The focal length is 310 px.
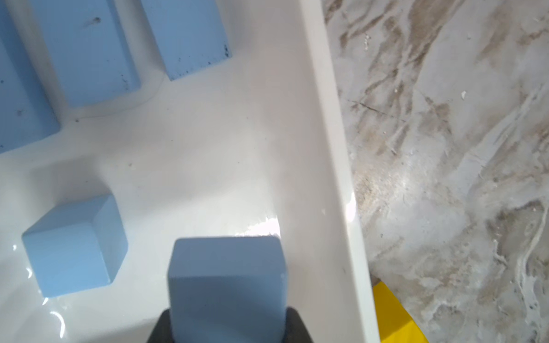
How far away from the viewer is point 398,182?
0.181 m

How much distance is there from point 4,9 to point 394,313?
0.228 meters

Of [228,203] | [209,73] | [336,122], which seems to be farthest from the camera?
[228,203]

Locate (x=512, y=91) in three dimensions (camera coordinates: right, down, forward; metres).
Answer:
(0.121, -0.040, 0.178)

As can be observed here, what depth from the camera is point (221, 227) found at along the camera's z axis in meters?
0.163

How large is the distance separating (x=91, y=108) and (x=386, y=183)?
15.4 cm

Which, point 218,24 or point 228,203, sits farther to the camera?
point 228,203

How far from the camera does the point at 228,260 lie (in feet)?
0.259

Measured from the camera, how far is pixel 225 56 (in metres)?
0.124

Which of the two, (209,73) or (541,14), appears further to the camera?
(541,14)

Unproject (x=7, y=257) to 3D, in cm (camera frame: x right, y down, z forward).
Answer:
(-13.1, 4.0, 13.9)

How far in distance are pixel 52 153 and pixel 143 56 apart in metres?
0.061

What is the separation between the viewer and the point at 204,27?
0.119 m

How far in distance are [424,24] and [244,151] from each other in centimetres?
10.4

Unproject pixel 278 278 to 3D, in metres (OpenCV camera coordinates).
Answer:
(0.000, 0.024, 0.077)

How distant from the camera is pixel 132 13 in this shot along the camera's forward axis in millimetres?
123

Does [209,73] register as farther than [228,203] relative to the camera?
No

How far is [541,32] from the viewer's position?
17.1cm

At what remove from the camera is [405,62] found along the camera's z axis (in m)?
0.161

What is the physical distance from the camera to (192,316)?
0.253 ft

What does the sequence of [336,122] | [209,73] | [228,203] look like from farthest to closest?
[228,203]
[209,73]
[336,122]

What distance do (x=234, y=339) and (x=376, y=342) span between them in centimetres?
6.1

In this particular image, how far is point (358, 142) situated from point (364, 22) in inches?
2.16
